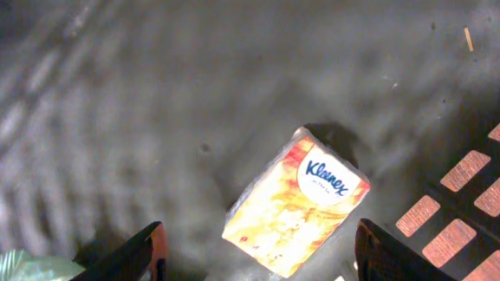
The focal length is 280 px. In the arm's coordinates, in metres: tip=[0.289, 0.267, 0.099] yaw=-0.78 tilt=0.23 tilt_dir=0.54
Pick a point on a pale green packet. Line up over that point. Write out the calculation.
Pale green packet: pixel (29, 274)
Going straight down, the gripper lands at: (253, 161)
Error right in the image ~ -0.118 m
Error up in the image ~ -0.051 m
Image right, in the arm's axes = (cos(yaw), sin(yaw)) = (cos(-0.78), sin(-0.78)) = (0.711, -0.703)
Image up, in the arm's axes = (-sin(yaw), cos(yaw)) = (0.703, 0.711)
Move = error right * image right + error up * image up = -0.118 * (0.711, -0.703) + (-0.051) * (0.703, 0.711) = (-0.120, 0.047) m
Target = tip + move = (0.289, 0.267) + (-0.120, 0.047) = (0.169, 0.314) m
Distance to move = sqrt((-0.120)**2 + 0.047**2) = 0.129 m
Lined up before the move (within 0.02 m)? 0.129 >= 0.02, so no
